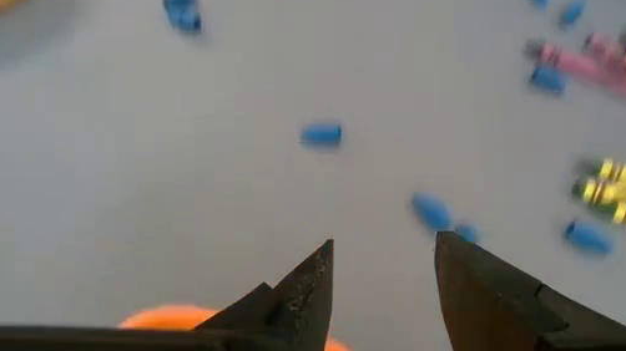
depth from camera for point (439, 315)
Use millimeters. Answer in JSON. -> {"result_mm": 203}
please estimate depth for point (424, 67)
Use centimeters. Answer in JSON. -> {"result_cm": 27.1}
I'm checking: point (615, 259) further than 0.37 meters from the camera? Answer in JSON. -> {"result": false}
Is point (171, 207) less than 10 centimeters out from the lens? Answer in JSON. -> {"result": false}
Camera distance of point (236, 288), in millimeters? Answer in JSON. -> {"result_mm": 210}
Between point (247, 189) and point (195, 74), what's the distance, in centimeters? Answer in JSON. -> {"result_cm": 9.0}
